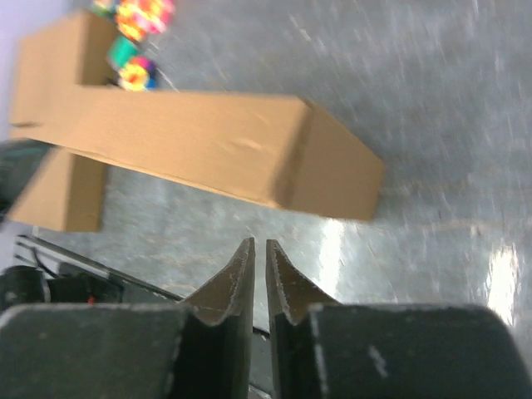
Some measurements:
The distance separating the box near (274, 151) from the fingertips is 2 in.
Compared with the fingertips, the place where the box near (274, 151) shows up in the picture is higher.
